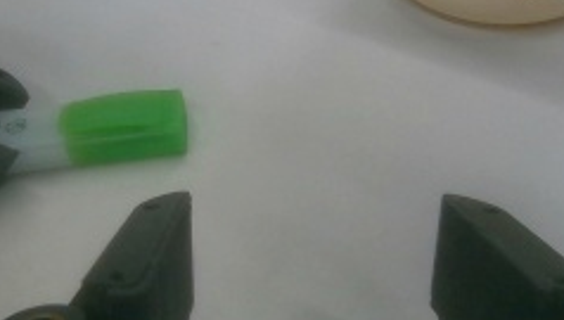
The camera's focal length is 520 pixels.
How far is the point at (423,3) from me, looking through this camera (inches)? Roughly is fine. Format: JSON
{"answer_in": 9}

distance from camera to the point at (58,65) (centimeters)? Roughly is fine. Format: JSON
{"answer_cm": 22}

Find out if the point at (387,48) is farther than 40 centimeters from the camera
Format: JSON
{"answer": false}

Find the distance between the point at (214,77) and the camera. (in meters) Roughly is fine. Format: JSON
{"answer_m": 0.21}

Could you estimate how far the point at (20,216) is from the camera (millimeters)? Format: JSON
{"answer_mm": 168}

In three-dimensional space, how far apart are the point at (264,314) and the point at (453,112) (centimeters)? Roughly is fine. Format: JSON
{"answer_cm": 10}

